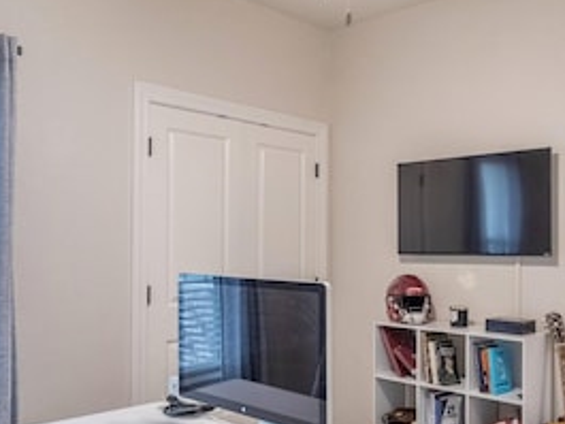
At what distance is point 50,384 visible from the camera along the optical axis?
8.77 feet

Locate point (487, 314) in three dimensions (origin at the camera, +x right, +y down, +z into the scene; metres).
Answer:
(1.07, 0.53, 3.11)

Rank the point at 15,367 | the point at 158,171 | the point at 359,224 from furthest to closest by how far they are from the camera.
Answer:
the point at 359,224, the point at 158,171, the point at 15,367

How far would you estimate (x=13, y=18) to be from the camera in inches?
104

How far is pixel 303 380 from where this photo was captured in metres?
1.63

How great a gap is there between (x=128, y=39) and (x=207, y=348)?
5.50ft

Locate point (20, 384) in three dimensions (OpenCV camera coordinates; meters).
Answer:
(-1.05, 0.70, 2.58)

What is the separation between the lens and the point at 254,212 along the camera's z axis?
3546mm

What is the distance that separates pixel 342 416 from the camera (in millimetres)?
3805

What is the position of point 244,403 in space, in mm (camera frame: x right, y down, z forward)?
(-108, 569, 1823)

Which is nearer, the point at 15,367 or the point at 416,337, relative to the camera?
the point at 15,367

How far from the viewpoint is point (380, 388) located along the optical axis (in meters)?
3.29

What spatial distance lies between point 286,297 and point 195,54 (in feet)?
6.34

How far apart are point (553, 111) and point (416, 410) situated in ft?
5.39

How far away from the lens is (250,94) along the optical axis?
3.53 metres

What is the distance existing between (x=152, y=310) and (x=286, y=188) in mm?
1112

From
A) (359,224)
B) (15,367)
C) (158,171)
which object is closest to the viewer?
(15,367)

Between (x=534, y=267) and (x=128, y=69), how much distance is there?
2.16 meters

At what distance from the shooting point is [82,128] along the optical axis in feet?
9.27

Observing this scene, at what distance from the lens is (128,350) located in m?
2.94

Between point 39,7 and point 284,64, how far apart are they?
4.70 feet

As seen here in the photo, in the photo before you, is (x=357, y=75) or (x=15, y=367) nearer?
(x=15, y=367)

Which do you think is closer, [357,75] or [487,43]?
[487,43]
